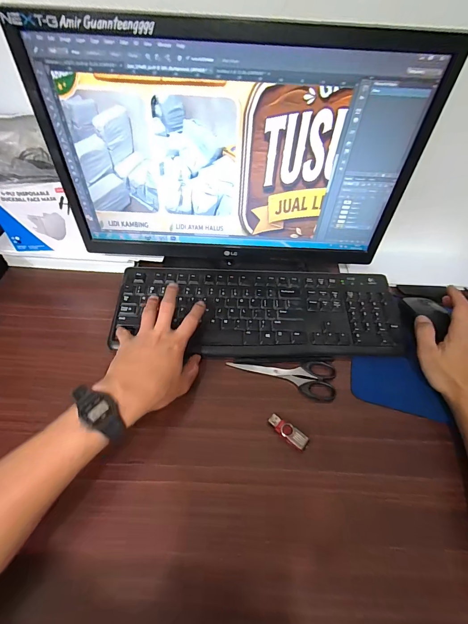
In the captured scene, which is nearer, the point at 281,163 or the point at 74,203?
the point at 281,163

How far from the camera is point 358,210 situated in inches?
16.38

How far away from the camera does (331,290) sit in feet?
1.663

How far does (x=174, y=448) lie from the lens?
14.82 inches

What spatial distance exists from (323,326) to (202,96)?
33.5 cm

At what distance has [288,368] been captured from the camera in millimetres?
450

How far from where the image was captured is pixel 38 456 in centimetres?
28.1

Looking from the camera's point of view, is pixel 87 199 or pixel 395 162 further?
pixel 87 199

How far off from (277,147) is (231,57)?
97 mm

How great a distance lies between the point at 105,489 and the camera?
13.60 inches

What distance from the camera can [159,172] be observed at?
0.387 m

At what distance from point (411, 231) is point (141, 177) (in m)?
0.536

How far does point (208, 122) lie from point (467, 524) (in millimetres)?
532

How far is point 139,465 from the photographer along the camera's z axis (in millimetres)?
363

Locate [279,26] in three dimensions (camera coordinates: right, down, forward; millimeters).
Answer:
(42, -261, 285)

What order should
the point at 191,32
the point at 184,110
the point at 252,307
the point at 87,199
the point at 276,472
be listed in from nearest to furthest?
the point at 191,32 < the point at 184,110 < the point at 276,472 < the point at 87,199 < the point at 252,307

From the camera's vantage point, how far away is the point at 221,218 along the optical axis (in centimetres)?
43.3

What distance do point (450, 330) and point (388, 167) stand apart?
0.761 feet

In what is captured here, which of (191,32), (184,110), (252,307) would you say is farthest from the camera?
(252,307)

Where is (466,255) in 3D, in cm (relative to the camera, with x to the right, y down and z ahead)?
(44.4, -10.8, 59.4)

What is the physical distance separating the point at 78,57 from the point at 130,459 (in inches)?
16.80

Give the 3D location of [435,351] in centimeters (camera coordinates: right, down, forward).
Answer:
(27.0, 5.2, 41.7)

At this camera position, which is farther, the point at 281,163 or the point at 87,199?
the point at 87,199
